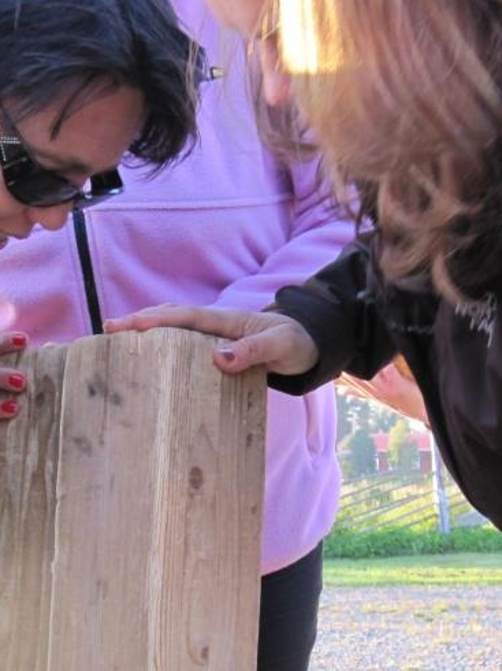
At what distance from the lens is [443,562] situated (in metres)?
20.5

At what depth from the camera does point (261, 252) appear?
2348mm

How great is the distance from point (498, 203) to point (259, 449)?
1.79 ft

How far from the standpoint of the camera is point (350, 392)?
8.51ft

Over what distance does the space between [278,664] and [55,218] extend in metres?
0.89

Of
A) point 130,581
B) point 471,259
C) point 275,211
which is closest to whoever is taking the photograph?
point 471,259

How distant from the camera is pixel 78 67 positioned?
169 cm

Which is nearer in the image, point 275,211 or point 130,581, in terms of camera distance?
point 130,581

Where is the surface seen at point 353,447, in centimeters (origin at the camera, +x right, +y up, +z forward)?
(251, -274, 3721)

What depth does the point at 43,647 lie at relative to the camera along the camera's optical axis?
170 cm

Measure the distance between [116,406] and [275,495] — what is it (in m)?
0.72

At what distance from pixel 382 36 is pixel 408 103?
6 centimetres

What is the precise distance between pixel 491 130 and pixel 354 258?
0.67 metres

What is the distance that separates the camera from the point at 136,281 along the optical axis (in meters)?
2.27

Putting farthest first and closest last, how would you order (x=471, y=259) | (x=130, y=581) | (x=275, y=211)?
(x=275, y=211), (x=130, y=581), (x=471, y=259)

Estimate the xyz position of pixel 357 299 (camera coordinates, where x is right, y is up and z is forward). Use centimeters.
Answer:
(13, 4, 182)

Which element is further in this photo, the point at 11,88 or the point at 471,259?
the point at 11,88

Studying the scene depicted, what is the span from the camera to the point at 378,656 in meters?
11.1

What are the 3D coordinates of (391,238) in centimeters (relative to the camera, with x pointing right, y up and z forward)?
(13, 9, 140)

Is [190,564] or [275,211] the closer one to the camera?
[190,564]

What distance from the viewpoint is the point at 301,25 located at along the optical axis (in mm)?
1264

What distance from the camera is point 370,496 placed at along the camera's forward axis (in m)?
28.6

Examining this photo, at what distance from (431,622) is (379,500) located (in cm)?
1497
